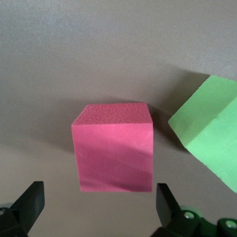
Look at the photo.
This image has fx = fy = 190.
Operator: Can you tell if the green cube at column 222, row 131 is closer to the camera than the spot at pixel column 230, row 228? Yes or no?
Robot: No.
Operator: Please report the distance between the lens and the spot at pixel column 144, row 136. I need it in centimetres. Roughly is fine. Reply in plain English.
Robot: The camera is separated from the spot at pixel column 144, row 136 by 14 centimetres.
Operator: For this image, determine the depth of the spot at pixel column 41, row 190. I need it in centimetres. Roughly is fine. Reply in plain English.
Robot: The range from the camera to the spot at pixel column 41, row 190 is 14 centimetres.
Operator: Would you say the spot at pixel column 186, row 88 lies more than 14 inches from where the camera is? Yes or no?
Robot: No.
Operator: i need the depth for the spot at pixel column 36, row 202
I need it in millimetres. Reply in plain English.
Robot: Relative to the camera, the spot at pixel column 36, row 202 sits at a depth of 134 millimetres.
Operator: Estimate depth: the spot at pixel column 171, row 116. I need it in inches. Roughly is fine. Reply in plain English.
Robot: Along the camera's viewing axis, the spot at pixel column 171, row 116 is 8 inches out.
